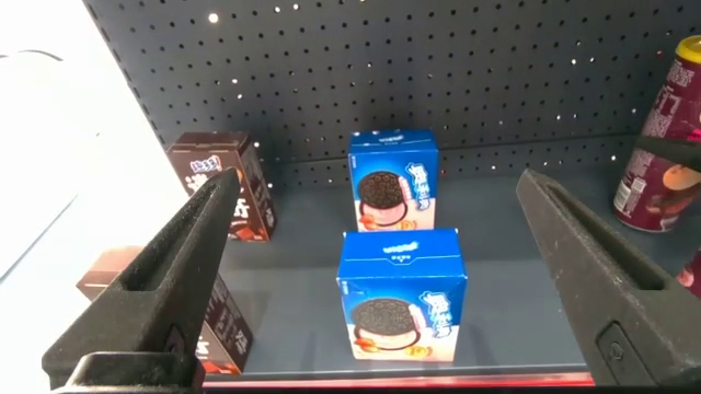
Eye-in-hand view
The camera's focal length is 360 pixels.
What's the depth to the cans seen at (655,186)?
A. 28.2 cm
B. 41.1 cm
B
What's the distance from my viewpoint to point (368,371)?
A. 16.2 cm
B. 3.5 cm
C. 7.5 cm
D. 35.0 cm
D
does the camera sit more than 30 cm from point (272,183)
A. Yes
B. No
A
